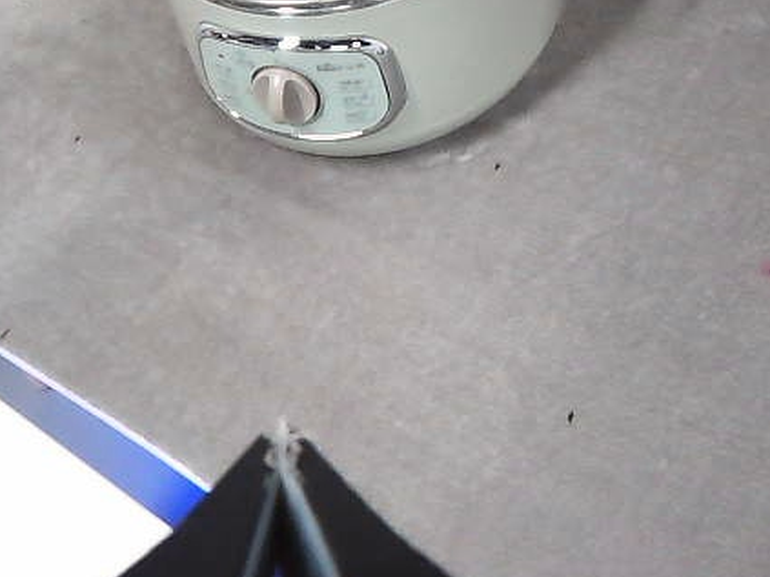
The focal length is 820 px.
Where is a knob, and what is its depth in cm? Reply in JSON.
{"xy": [284, 93], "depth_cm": 44.1}
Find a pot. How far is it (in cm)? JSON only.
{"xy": [361, 2], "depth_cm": 40.4}
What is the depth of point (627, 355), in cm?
42.3
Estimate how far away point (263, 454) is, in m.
0.121
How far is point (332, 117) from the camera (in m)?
0.457
